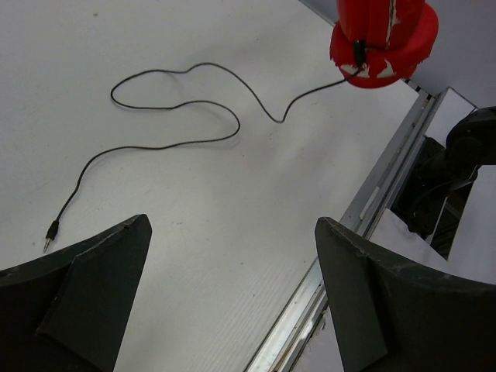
In this image, the small plug at (51,231) sits on the gripper's left.
The forward offset of the small plug at (51,231) from the gripper's fingertips along the approach axis is 8.0 cm.
